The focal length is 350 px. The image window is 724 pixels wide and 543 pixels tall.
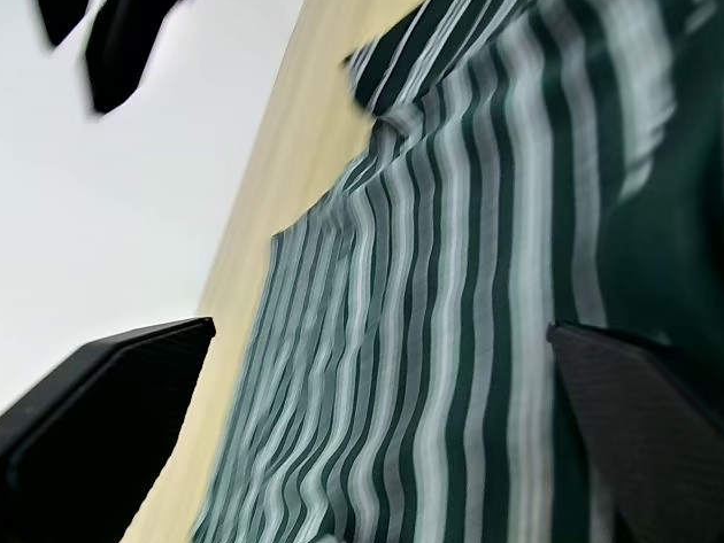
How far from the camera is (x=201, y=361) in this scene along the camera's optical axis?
0.09 metres

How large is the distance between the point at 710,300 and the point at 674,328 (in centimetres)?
1.0

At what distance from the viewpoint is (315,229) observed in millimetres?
324

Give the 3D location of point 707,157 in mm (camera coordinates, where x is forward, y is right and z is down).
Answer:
(94, 94, -31)

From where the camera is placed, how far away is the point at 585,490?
9.0 centimetres

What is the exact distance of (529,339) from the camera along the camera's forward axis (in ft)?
0.39

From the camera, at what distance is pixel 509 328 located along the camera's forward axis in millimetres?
127

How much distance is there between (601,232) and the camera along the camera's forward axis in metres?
0.11

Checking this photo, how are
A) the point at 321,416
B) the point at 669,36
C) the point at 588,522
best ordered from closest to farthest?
the point at 588,522 < the point at 669,36 < the point at 321,416

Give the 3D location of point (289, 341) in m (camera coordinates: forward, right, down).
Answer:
(0.288, -0.061, 0.059)

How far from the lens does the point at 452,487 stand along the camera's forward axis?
119 millimetres

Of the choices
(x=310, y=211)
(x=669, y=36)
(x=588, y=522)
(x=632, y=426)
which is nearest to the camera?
(x=632, y=426)

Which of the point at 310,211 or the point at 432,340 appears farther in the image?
the point at 310,211

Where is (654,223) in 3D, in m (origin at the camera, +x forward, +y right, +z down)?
(0.099, 0.083, -0.014)

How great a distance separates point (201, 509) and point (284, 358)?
0.577 feet

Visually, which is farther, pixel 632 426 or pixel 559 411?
pixel 559 411

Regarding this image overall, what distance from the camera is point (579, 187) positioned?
0.13 meters

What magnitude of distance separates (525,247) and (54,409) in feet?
0.46

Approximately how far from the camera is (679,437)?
0.05 metres

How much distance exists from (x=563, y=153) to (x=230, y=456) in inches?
13.07

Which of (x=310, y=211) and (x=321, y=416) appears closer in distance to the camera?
(x=321, y=416)
